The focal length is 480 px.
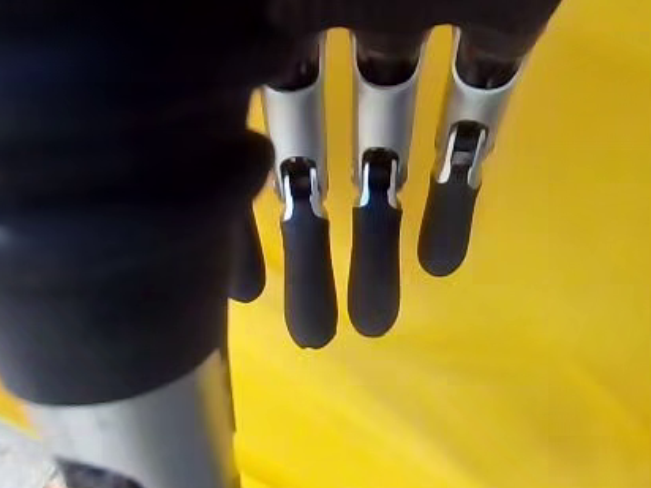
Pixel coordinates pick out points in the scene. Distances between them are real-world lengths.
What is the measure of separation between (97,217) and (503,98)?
0.298 ft

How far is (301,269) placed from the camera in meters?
0.126

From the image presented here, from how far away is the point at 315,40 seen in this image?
0.235ft

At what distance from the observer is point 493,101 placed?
10.7 centimetres

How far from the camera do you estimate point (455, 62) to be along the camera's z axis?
0.101 metres

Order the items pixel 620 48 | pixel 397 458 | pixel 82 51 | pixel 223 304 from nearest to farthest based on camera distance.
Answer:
pixel 82 51 < pixel 223 304 < pixel 620 48 < pixel 397 458

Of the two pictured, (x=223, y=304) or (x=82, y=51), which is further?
(x=223, y=304)

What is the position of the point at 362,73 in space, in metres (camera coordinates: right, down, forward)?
(0.008, -0.036, 0.104)

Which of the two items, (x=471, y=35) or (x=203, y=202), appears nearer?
(x=203, y=202)

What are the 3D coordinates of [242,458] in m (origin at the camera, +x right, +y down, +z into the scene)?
(-0.036, 0.093, 0.201)

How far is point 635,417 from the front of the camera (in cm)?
19.9

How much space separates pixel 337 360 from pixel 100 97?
16.1cm

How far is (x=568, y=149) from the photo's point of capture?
0.421 feet

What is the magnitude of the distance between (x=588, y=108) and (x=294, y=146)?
7.5cm

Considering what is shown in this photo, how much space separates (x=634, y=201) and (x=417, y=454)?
142 mm

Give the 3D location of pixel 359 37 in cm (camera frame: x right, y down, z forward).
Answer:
(0.5, -3.0, 7.2)

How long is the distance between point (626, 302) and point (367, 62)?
13.9cm

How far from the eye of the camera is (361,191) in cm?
11.9

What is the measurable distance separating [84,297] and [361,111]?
0.263 ft

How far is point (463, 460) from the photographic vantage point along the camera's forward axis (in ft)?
0.715

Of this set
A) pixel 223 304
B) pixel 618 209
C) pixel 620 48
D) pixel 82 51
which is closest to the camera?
pixel 82 51

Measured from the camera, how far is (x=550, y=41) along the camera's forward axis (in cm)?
11.2

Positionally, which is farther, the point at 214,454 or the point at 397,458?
the point at 397,458
